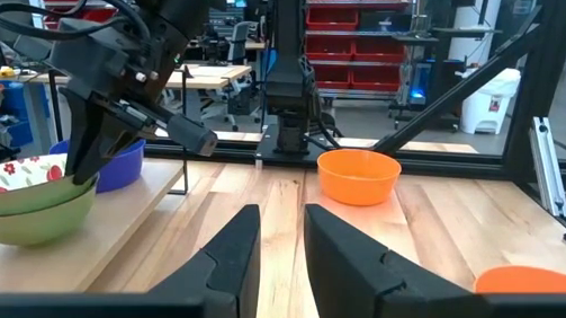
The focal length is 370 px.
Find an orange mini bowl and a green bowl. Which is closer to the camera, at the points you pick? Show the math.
Orange mini bowl: at (358, 164), depth ≈ 58.3 cm
Green bowl: at (36, 228), depth ≈ 31.2 cm
Compare the depths: 31.2 < 58.3
Answer: green bowl
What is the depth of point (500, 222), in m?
0.472
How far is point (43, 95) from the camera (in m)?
2.681
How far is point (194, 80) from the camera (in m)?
1.956
